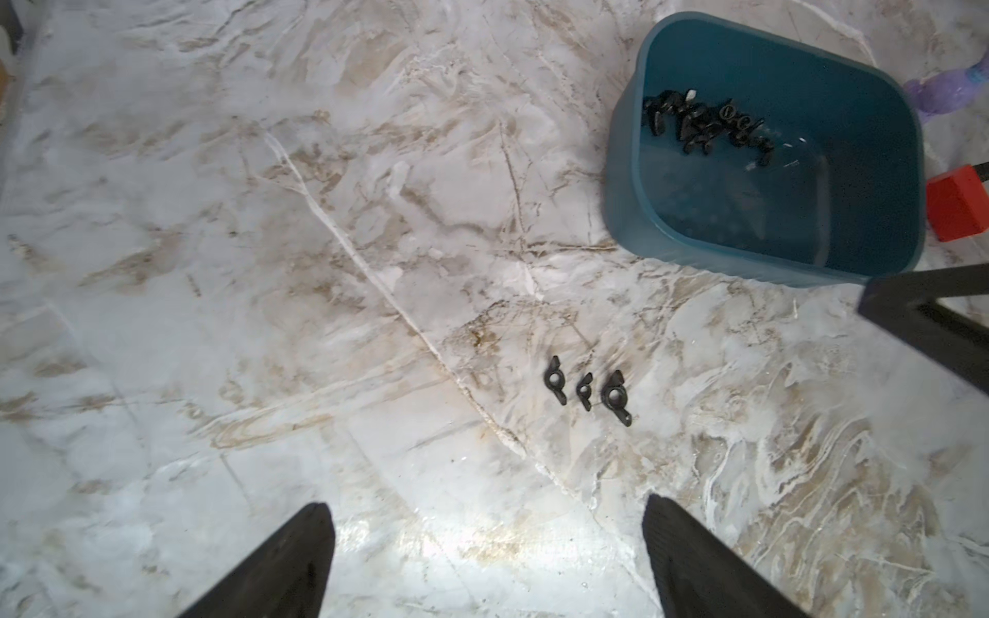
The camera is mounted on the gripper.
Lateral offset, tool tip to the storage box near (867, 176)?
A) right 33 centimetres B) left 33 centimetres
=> A
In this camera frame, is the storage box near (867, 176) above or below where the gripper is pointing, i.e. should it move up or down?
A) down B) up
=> B
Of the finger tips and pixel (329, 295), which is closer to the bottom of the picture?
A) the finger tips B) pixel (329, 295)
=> A
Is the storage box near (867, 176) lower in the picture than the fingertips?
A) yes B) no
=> B
